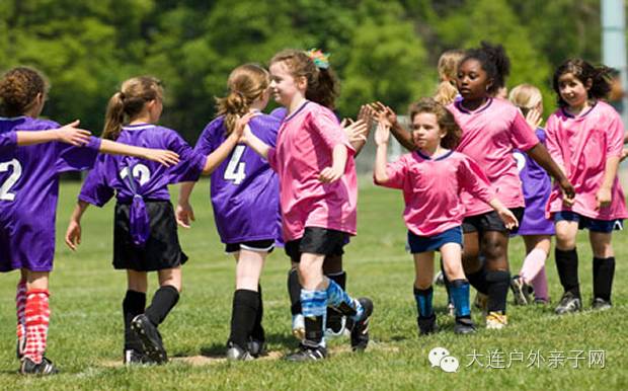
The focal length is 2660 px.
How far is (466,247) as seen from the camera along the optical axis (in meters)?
18.3

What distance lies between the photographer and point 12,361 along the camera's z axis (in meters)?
17.1

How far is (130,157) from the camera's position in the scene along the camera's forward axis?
16234 millimetres

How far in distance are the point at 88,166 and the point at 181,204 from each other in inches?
72.1

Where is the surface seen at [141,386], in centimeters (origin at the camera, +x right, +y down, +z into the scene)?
(-90, 99, 1380)

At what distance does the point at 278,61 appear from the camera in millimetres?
15781

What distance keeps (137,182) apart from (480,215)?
2.94 m

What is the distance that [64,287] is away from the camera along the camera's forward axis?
3111 cm

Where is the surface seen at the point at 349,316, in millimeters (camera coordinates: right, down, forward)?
(221, 743, 16297)

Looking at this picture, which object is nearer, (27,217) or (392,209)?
(27,217)

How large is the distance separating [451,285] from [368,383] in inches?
159

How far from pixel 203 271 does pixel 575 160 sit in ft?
50.8

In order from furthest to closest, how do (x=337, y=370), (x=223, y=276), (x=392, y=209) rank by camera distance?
(x=392, y=209)
(x=223, y=276)
(x=337, y=370)

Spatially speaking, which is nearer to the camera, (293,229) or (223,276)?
(293,229)

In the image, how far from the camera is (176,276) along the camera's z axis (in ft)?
54.4

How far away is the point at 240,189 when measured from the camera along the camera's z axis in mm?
16891

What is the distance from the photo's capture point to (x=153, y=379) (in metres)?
14.2

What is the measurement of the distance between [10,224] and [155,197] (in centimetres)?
119

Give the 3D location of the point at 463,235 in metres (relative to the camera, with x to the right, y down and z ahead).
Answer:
(1.03, 0.28, 18.27)

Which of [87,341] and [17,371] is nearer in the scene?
[17,371]

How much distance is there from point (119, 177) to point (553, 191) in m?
4.66

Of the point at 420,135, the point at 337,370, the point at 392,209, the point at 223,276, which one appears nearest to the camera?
the point at 337,370

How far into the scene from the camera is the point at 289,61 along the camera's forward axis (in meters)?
15.8
